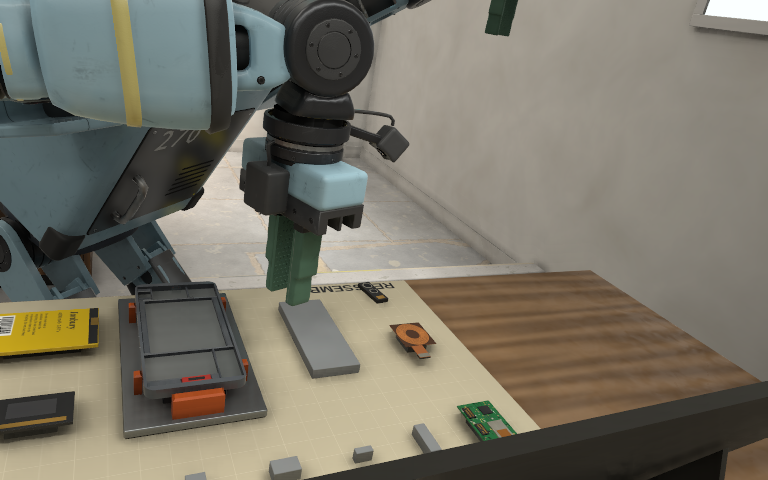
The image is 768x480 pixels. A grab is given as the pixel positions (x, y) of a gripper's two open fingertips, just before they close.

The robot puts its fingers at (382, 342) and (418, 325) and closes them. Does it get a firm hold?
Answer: Yes

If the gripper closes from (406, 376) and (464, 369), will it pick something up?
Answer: No

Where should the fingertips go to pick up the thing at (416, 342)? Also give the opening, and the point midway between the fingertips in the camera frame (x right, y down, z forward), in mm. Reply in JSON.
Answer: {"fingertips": [[390, 350], [439, 344]], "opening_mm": 57, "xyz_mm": [32, 110, 573]}

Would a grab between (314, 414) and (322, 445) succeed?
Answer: No

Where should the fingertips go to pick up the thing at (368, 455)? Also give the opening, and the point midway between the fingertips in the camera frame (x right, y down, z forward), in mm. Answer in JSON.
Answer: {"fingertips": [[354, 444], [370, 471]], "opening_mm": 28, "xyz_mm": [-16, 164, 423]}

